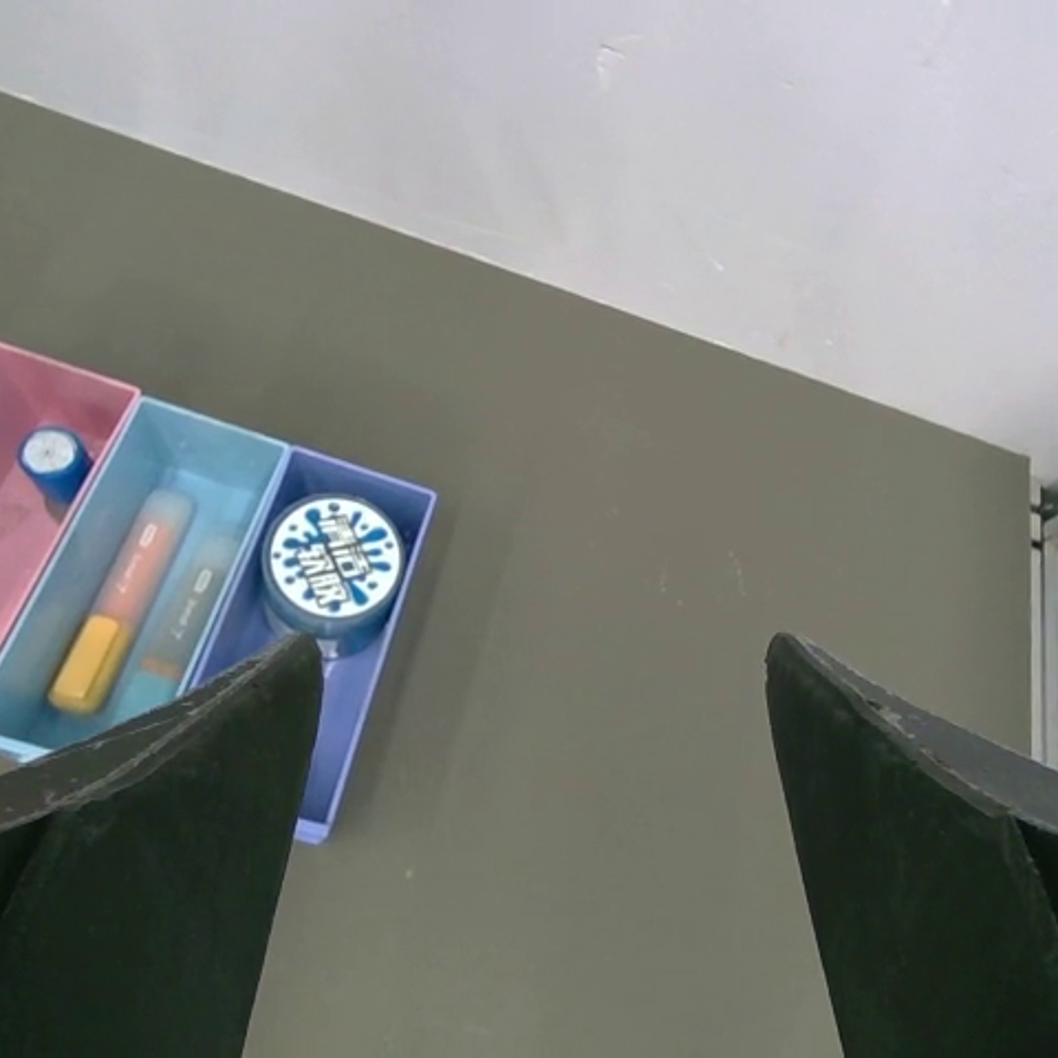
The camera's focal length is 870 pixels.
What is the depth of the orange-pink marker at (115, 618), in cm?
42.8
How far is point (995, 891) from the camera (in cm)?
7.3
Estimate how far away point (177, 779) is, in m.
0.093
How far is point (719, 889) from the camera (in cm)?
45.4
